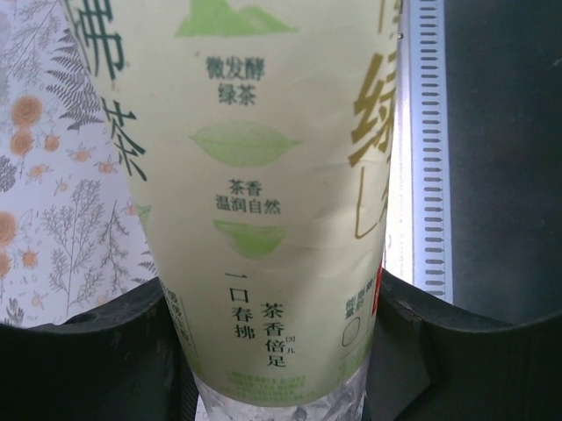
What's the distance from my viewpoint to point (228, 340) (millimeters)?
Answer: That's 77 mm.
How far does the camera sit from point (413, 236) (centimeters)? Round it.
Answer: Looks like 37 cm.
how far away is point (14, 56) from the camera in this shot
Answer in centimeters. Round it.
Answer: About 43 cm from the camera.
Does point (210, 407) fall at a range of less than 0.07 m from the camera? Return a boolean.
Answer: false
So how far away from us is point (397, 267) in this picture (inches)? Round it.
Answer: Maybe 14 in.
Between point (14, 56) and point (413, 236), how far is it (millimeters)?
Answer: Roughly 535 mm in a straight line.
